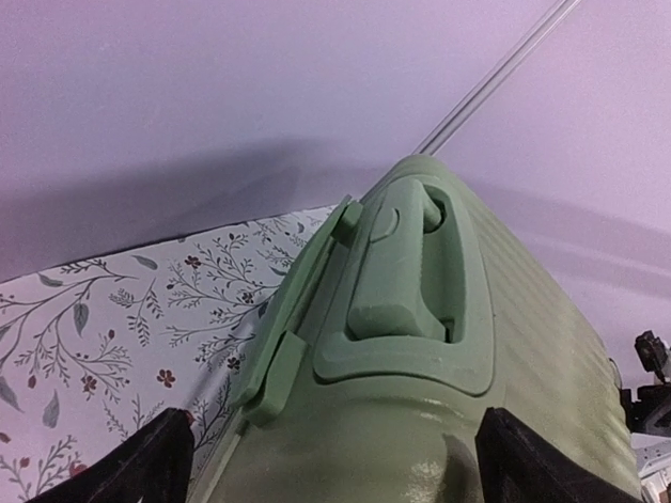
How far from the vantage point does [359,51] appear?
345 millimetres

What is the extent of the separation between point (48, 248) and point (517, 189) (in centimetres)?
79.7

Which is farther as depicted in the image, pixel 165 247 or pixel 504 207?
pixel 504 207

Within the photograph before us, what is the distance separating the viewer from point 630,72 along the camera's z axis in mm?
511

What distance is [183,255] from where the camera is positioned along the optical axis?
38.8cm

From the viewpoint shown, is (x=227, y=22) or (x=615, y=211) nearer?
(x=227, y=22)

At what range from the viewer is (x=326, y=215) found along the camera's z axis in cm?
65.4

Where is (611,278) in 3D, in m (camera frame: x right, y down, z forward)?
(0.595, 0.059, 0.629)

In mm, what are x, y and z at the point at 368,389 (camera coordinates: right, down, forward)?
(11, 46, 116)

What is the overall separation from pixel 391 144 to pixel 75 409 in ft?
2.033

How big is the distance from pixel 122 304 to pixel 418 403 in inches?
11.74

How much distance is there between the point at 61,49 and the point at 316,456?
0.233 meters

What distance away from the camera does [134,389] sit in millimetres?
259

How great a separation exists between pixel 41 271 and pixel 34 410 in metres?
0.130

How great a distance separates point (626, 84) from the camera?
52.4 centimetres

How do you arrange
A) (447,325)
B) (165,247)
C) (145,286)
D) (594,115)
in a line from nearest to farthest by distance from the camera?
(447,325)
(145,286)
(165,247)
(594,115)

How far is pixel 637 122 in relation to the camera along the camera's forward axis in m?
0.532

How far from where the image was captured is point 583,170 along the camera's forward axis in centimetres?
62.0

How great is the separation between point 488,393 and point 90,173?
29.2 cm

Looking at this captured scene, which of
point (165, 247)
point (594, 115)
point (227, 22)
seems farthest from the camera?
point (594, 115)

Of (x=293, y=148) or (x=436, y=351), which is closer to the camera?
(x=436, y=351)

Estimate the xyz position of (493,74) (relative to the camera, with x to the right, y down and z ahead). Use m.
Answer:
(0.331, -0.371, 0.653)

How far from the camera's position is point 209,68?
0.239 meters
